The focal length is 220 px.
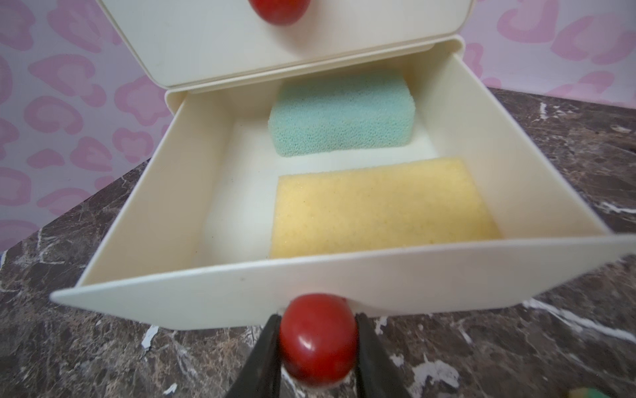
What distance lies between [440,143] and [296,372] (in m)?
0.166

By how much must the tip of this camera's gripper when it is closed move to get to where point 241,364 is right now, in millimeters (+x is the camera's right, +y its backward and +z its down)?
(-59, -80, 70)

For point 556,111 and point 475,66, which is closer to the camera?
point 556,111

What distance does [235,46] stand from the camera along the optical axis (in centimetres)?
12.9

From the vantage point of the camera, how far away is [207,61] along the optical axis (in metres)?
0.134

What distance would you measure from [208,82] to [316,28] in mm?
74

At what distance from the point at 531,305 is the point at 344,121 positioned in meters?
0.190

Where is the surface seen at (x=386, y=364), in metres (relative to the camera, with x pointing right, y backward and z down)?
(0.021, -0.067, 0.046)

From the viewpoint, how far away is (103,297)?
0.295 feet

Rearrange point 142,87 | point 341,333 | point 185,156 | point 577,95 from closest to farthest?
point 341,333, point 185,156, point 577,95, point 142,87

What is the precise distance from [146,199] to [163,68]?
0.075 metres

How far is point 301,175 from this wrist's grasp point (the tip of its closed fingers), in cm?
9.1

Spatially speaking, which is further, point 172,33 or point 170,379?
point 170,379

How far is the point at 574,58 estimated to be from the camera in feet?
0.997

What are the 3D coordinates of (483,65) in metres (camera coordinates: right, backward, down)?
(0.281, -0.371, -0.209)

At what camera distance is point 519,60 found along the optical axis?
1.115ft

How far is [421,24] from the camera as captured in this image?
0.120m

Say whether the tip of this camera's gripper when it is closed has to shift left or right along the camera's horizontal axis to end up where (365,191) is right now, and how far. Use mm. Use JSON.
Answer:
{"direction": "right", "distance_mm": 31}

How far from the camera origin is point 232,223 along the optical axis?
0.572 feet

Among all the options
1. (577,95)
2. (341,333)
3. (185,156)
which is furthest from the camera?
(577,95)

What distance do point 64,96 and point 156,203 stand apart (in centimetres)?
40.1

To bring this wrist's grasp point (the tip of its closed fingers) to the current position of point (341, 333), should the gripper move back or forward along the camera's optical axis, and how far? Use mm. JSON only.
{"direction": "back", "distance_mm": 19}

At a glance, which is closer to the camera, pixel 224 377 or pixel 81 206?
pixel 224 377

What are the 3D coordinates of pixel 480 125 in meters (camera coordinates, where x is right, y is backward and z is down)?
(0.094, -0.127, -0.040)

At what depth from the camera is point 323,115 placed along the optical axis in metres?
0.169

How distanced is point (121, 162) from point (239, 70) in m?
0.443

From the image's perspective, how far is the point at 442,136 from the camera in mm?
165
